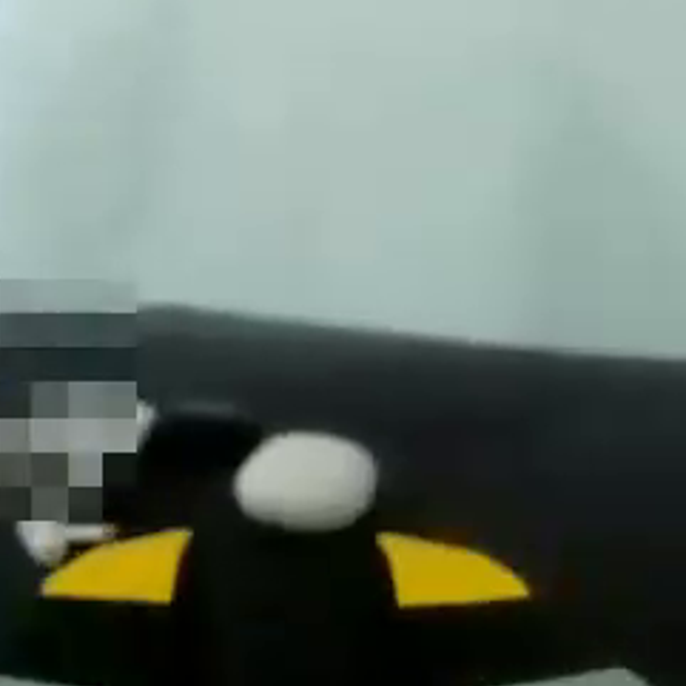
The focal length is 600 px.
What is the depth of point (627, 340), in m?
0.51
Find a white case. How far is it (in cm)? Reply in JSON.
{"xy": [305, 476], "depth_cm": 21.3}
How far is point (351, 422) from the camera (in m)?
0.35
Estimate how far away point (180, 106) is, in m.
0.87
